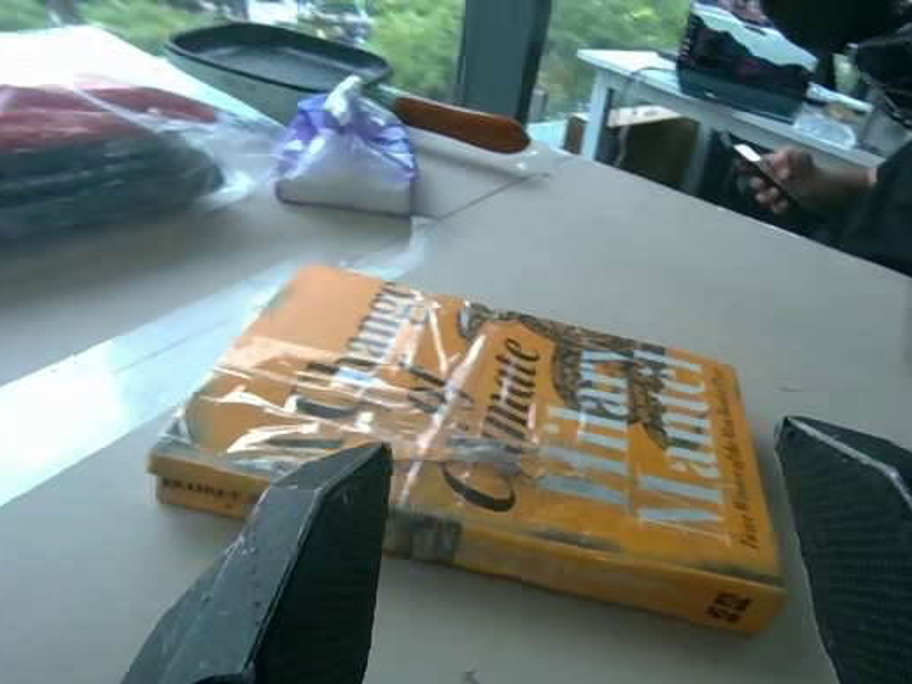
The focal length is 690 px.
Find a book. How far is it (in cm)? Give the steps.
Pixel: (569, 459)
Edge pixels: (210, 375), (766, 505)
Apparent size = √((766 − 210)² + (505 − 375)²) = 571 px
Physical size ≈ 22.3 cm
Depth = focal length × physical size ÷ apparent size = 690 × 22.3 ÷ 571 = 26.9 cm
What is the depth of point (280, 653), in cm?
6.3
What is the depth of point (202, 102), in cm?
41.1
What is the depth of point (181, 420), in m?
0.247
